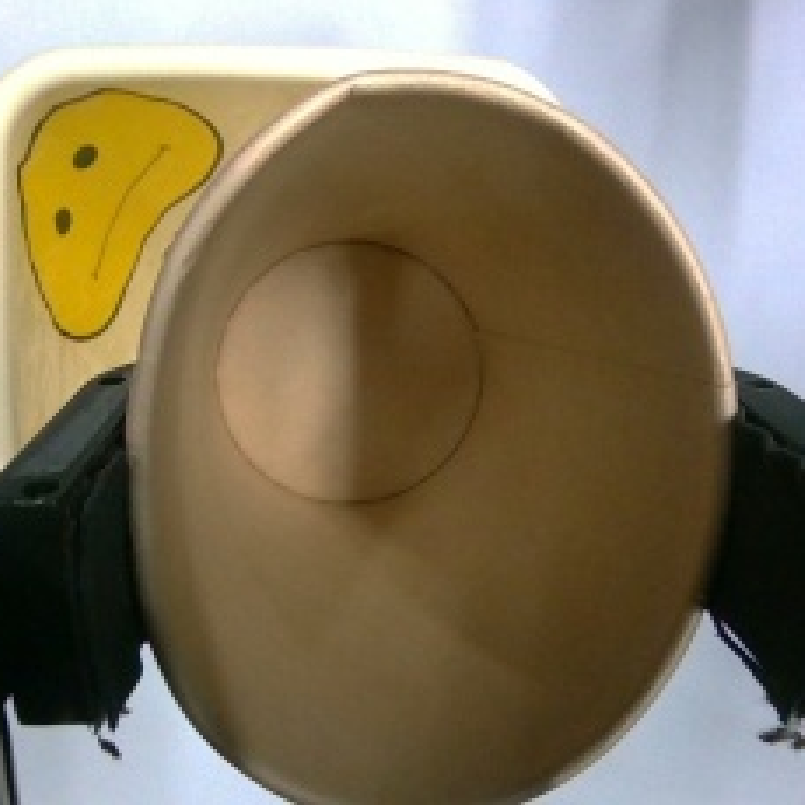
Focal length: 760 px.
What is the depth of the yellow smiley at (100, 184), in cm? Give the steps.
True size ≈ 6.3 cm
Opposite edges: (36, 281), (159, 98)
Apparent size = √((159 − 36)² + (281 − 98)²) = 220 px
Distance from the camera = focal length × true size / apparent size = 760 × 6.3 / 220 = 21.8 cm
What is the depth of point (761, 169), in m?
0.35
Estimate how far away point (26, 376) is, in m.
0.20
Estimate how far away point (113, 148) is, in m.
0.22
